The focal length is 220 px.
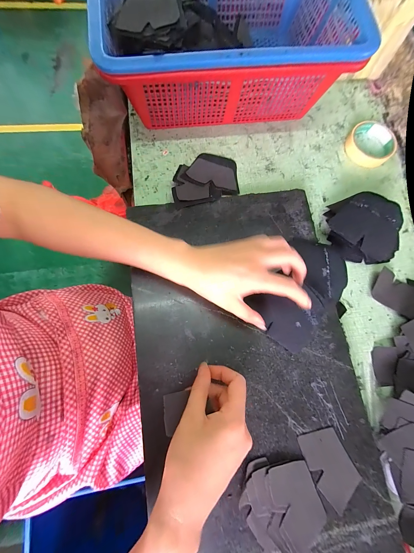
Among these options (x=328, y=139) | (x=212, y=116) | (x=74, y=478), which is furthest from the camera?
(x=328, y=139)

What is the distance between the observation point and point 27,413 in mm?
223

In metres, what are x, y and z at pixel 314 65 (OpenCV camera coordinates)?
(0.152, -0.297, 0.304)

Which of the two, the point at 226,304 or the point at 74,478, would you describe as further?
the point at 74,478

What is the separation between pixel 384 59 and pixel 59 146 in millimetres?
1628

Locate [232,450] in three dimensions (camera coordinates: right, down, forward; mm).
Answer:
(23, 158, 196)

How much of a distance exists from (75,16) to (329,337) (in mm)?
2748

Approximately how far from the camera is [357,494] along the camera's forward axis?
0.886 ft

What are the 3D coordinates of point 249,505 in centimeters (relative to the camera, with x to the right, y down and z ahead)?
(5.2, 27.5, 25.9)

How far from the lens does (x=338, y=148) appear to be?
426 mm

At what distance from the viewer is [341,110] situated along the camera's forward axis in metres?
0.451

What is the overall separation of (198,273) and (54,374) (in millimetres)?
251

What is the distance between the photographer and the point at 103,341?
1.167 feet

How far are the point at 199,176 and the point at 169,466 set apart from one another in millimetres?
385

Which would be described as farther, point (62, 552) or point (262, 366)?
point (62, 552)

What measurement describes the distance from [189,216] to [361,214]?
0.884 feet

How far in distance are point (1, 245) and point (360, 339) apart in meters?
1.452

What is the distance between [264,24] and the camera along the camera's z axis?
45.3cm

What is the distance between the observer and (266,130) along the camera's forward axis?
1.391ft

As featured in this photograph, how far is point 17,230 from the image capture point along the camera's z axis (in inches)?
9.51

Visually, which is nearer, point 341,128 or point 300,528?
point 300,528

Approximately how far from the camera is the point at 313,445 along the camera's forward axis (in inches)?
11.00

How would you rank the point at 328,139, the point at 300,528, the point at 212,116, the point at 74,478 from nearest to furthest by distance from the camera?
1. the point at 300,528
2. the point at 74,478
3. the point at 212,116
4. the point at 328,139
